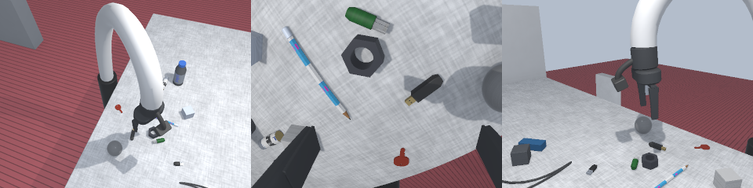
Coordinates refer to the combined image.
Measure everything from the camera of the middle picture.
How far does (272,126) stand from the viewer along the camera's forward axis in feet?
0.957

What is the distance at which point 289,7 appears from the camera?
7.24 inches

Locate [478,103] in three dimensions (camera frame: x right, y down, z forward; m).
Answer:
(0.133, 0.016, 0.219)

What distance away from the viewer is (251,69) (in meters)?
0.237

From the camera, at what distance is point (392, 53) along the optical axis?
198 mm

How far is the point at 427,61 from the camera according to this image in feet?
0.649

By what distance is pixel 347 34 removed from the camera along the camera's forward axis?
0.633 ft

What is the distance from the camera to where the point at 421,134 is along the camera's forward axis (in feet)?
0.838

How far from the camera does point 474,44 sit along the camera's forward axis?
0.589 ft

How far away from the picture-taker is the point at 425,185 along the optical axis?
5.542ft
